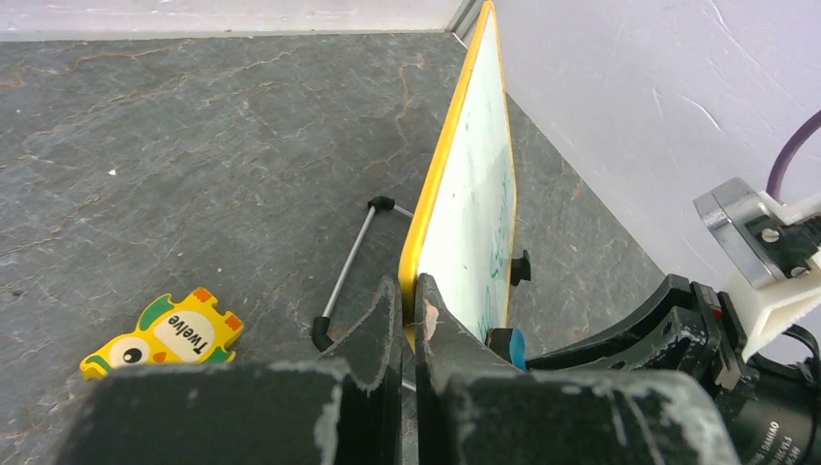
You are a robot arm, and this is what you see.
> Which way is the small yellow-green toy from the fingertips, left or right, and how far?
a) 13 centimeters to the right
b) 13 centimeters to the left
b
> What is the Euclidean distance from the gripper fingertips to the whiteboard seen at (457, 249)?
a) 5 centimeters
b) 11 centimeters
a
